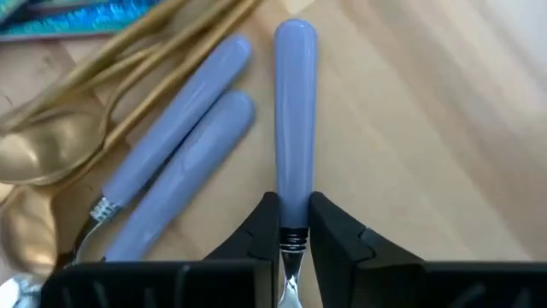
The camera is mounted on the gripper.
From this photo, how wide is the bluish handle at <295, 32>? Answer in a sentence. The bluish handle at <295, 32> measures 0.014 meters across.
Estimate the real-world distance between the gold spoon at <48, 145> and the bluish handle at <295, 32>. Answer in a sentence. The distance separating the gold spoon at <48, 145> and the bluish handle at <295, 32> is roughly 0.104 meters.
how far away is the gold spoon at <48, 145> from the camera in this shot
Answer in a sentence. In this image, the depth of the gold spoon at <48, 145> is roughly 0.107 meters.
